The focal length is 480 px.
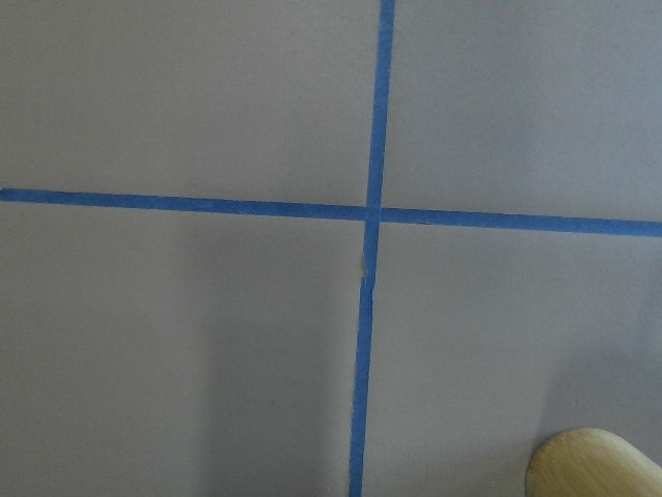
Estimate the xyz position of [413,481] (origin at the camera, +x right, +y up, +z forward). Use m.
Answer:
(0.057, -0.164, 0.334)

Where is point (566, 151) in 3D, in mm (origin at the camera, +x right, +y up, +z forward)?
(159, 65, 324)

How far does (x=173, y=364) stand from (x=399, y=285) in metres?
0.175

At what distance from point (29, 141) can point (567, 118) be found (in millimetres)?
390

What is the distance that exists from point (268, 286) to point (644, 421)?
0.272 meters

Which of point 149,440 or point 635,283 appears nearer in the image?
point 635,283

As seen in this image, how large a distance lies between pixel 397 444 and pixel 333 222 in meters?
0.163

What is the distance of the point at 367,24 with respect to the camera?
1.104 ft

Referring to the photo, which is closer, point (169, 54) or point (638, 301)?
point (638, 301)

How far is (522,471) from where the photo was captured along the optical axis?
328mm

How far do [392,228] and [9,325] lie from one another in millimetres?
298

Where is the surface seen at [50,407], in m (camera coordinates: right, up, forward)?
(-0.213, -0.121, 0.359)

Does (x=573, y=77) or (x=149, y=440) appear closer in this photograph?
(x=573, y=77)

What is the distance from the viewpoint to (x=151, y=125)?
13.83 inches

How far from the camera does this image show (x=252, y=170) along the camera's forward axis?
34.4cm

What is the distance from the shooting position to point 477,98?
32.9cm

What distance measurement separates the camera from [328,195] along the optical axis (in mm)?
339

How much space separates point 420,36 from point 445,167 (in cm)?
9.3

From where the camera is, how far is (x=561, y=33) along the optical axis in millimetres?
324

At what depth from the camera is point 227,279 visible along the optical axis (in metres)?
0.346

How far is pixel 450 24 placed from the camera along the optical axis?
331 mm
